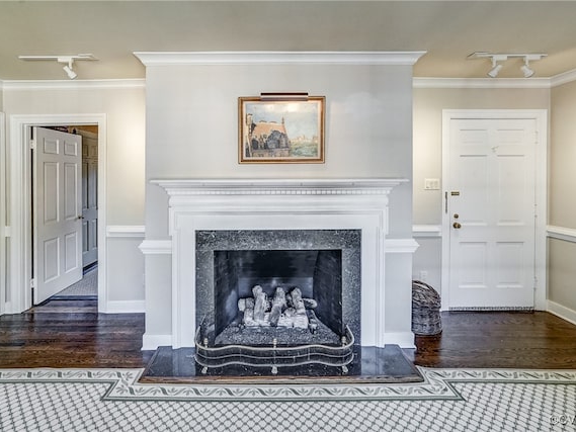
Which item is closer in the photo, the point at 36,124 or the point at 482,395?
the point at 482,395

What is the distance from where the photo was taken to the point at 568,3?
206cm

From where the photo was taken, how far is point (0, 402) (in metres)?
2.13

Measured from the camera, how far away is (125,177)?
11.8 ft

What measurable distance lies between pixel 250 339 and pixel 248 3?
226cm

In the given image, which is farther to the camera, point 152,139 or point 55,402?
point 152,139

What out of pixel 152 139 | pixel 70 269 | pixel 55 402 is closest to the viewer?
pixel 55 402

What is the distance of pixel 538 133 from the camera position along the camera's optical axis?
11.8 ft

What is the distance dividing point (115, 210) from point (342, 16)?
2743mm

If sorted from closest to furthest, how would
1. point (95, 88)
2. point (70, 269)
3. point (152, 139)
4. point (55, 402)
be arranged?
point (55, 402), point (152, 139), point (95, 88), point (70, 269)

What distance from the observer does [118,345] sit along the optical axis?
9.50ft

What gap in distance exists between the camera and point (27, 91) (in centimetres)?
352

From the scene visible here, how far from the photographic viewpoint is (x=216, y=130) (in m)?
2.78

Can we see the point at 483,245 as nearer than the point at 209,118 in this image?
No

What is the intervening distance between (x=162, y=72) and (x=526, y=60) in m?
2.83

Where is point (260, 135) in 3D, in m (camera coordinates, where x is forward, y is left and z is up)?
(2.78, 0.21, 0.62)

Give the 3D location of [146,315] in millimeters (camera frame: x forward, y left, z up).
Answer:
(2812, 1093, -765)

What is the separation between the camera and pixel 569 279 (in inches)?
134

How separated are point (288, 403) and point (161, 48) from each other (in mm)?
2520

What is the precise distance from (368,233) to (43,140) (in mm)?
3475

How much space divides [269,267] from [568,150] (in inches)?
117

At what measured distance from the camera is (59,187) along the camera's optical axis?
13.7 ft

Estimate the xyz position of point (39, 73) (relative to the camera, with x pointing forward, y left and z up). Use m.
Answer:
(3.22, 2.19, 1.26)
